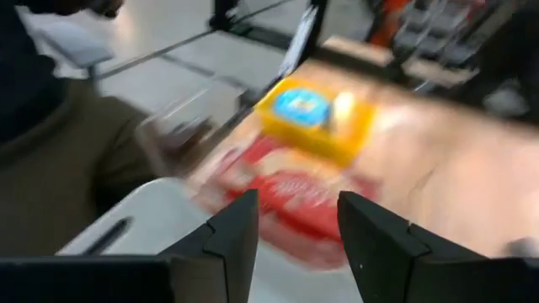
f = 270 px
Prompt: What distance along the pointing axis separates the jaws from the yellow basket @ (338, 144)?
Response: 22.7 cm

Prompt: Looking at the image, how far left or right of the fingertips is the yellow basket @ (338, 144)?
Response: right by 7.3 cm

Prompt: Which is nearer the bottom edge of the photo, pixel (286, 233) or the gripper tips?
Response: pixel (286, 233)

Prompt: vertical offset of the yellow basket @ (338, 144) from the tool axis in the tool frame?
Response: down by 5.5 cm

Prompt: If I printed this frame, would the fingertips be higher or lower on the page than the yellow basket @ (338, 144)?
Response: lower

